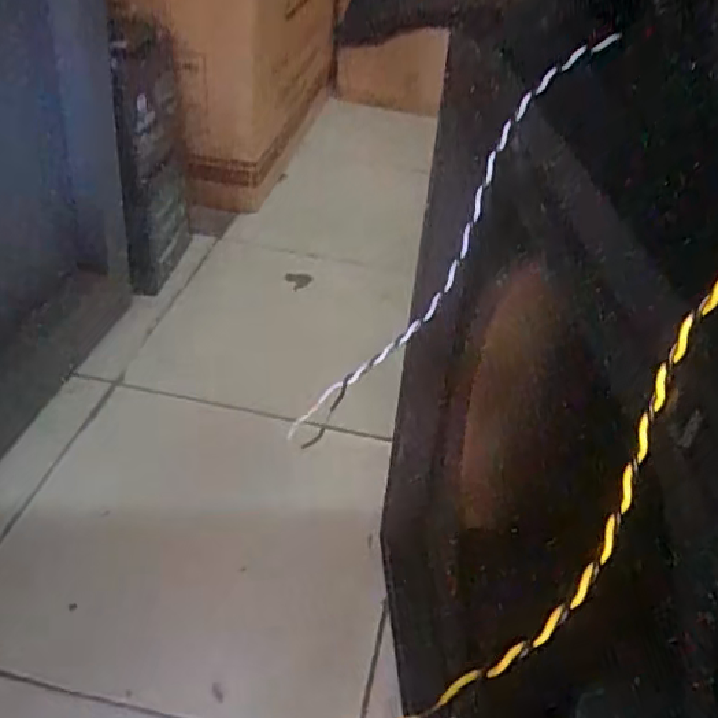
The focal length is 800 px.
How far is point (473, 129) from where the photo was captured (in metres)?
0.536

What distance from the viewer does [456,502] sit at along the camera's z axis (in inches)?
29.07

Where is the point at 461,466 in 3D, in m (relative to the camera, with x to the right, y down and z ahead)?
(0.092, 0.097, 0.724)

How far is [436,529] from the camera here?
75.5 cm

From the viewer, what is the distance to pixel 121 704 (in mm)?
670

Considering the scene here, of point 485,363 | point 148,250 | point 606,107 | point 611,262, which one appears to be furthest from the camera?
point 148,250

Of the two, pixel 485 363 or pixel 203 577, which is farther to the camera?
pixel 203 577

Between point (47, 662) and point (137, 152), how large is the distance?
507 mm

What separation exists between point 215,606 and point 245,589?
0.105 ft

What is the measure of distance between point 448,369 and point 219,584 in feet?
0.996

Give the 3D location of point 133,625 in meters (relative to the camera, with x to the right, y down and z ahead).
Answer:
(-0.203, 0.241, 0.724)

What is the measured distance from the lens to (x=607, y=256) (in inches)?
21.96

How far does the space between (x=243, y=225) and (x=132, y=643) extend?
615 mm

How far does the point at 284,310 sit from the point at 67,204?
1.045 ft

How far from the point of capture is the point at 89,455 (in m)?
0.876

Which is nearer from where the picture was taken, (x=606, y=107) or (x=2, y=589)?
(x=606, y=107)

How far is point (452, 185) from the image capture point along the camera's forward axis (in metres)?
0.571

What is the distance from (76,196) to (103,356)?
20.9 cm

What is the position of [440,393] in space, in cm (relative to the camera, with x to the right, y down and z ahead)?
(7.2, 3.1, 70.5)

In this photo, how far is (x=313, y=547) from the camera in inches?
31.20

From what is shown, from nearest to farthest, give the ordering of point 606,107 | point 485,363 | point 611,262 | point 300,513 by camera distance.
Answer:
point 606,107 → point 611,262 → point 485,363 → point 300,513

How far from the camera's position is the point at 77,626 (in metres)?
0.718

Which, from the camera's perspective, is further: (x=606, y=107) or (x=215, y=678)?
(x=215, y=678)
